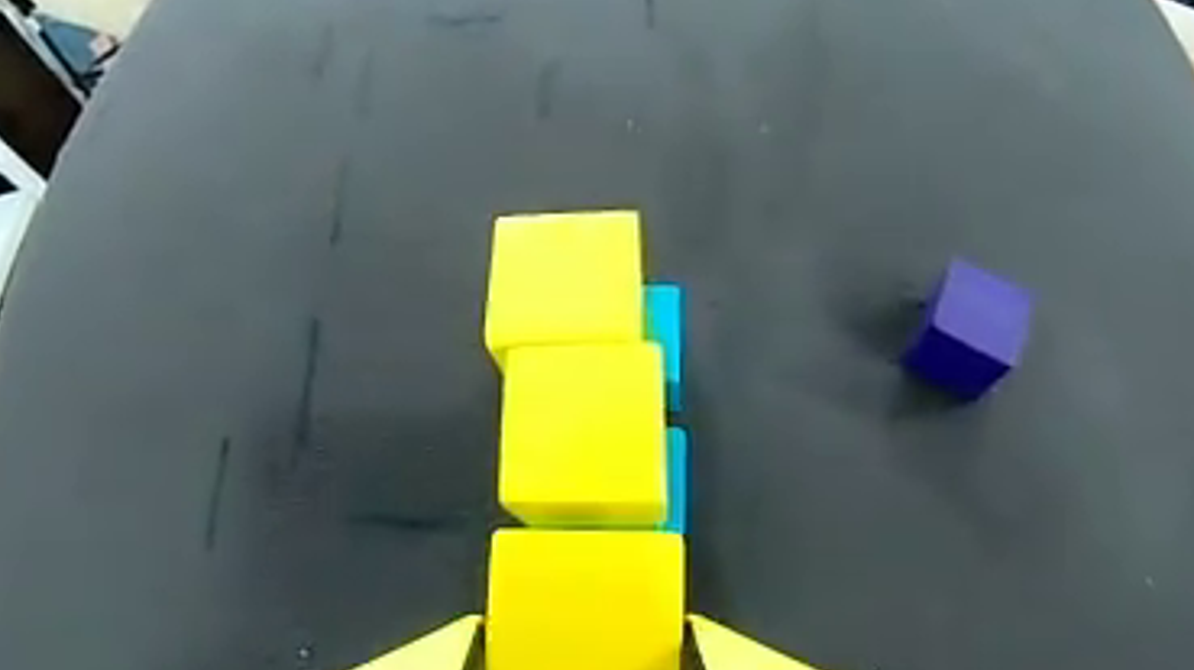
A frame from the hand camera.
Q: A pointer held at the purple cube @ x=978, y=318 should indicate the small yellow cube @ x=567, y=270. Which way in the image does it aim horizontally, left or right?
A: Left.
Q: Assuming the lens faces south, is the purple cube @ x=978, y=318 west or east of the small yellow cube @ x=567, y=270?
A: West.
